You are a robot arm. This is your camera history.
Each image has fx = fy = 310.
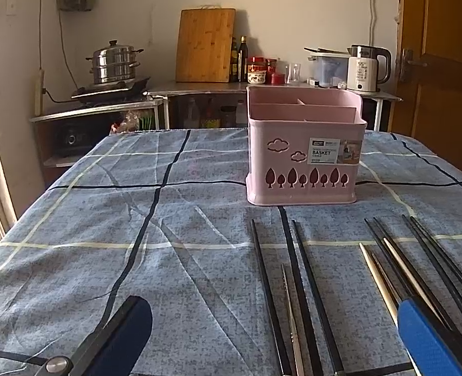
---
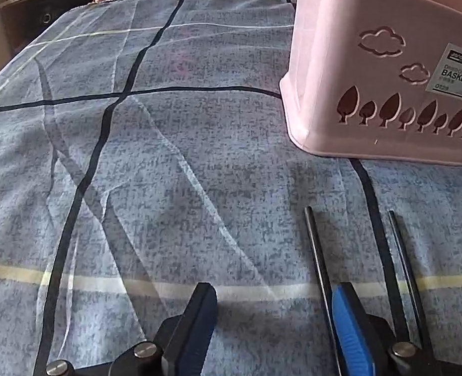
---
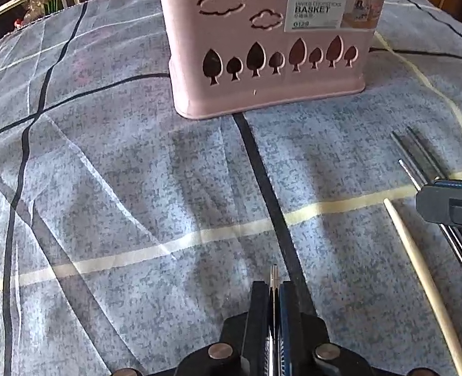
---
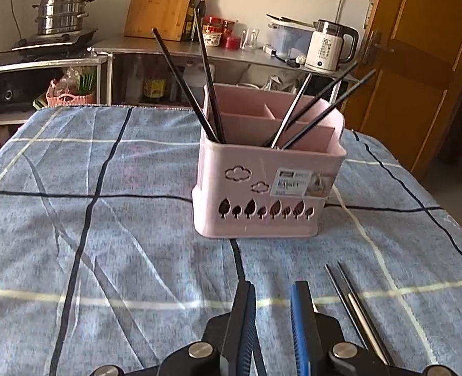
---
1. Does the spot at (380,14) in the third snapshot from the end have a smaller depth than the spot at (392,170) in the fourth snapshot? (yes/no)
yes
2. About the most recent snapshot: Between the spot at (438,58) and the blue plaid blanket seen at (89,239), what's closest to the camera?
blue plaid blanket seen at (89,239)
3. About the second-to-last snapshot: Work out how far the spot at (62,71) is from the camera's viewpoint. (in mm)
262
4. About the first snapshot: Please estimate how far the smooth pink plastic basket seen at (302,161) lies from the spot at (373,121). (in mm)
1290
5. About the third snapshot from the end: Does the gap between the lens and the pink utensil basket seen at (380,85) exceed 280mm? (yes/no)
no
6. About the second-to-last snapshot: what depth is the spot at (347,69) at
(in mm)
203
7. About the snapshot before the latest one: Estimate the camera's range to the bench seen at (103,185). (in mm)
173
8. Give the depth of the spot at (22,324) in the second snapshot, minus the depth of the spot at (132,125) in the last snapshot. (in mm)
-427
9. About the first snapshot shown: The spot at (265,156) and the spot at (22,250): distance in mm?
323
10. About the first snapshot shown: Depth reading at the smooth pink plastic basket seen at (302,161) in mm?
374
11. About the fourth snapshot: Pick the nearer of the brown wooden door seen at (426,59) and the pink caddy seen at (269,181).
pink caddy
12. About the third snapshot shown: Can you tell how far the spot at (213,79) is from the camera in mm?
191
